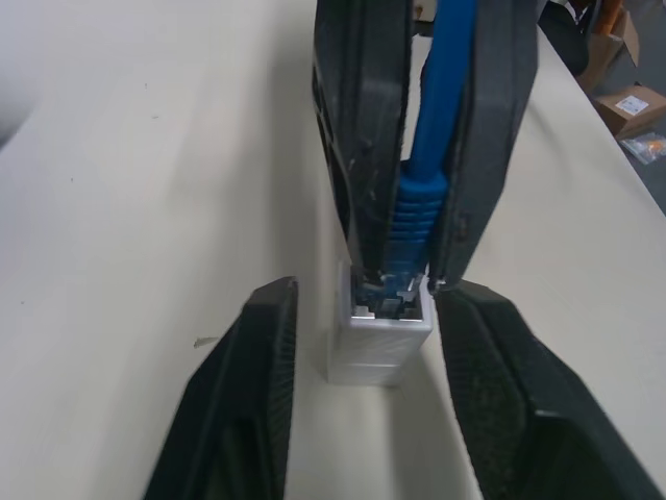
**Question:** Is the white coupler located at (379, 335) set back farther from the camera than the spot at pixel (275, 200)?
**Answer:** no

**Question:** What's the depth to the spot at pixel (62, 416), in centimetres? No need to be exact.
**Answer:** About 10 centimetres.

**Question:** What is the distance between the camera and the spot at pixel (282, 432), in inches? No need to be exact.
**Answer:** 3 inches.

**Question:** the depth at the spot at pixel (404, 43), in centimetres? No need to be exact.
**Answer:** Maybe 6 centimetres.

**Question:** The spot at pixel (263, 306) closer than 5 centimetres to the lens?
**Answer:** no

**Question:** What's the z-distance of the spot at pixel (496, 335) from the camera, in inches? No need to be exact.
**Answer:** Approximately 3 inches.

